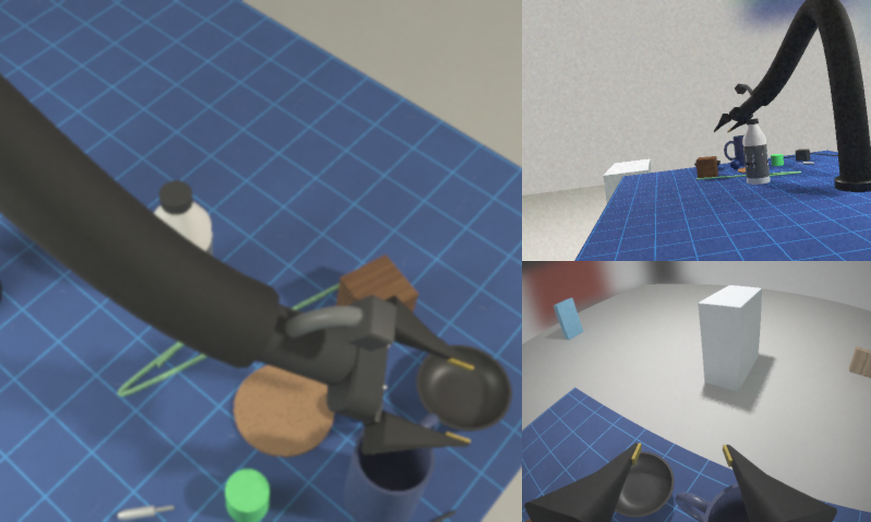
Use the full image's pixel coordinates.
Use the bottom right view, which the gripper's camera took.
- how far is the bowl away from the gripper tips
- 0.131 meters.
